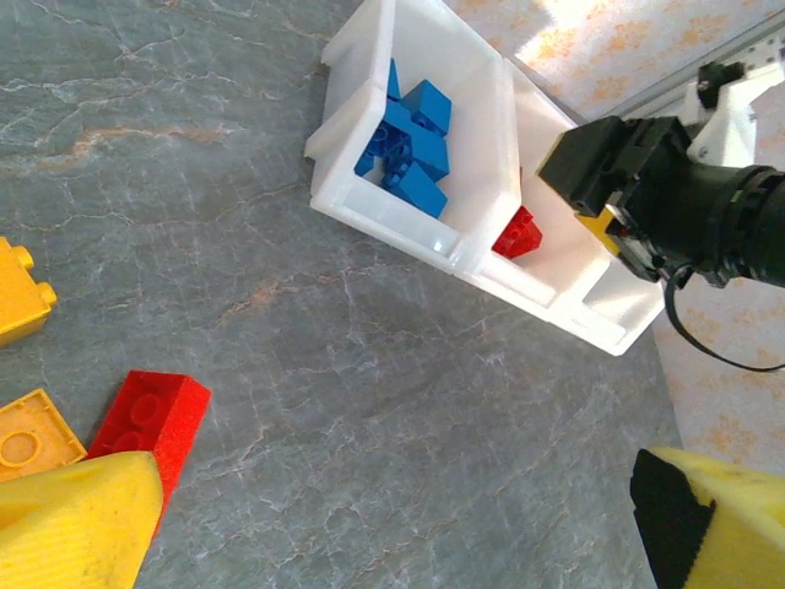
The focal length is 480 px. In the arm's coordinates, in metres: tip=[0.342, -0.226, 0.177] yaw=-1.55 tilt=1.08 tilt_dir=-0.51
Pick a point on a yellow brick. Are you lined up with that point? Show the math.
Yellow brick: pixel (28, 301)
Where the gripper would land if lowered straight down: (138, 493)
Gap right in the image ≈ -0.059 m
Gap up in the image ≈ 0.063 m
Image right, in the arm's axes = (cos(yaw), sin(yaw)) = (cos(-1.55), sin(-1.55)) = (0.021, -1.000)
Image up, in the arm's axes = (-sin(yaw), cos(yaw)) = (1.000, 0.021)
Move = gap right × image right + gap up × image up = -0.059 × (0.021, -1.000) + 0.063 × (1.000, 0.021) = (0.062, 0.060) m
Target = tip + move = (0.342, -0.226) + (0.062, 0.060) = (0.404, -0.166) m
Distance to move = √(0.062² + 0.060²) = 0.086 m
Lined up (within 0.02 m)? 0.086 ≥ 0.02, so no
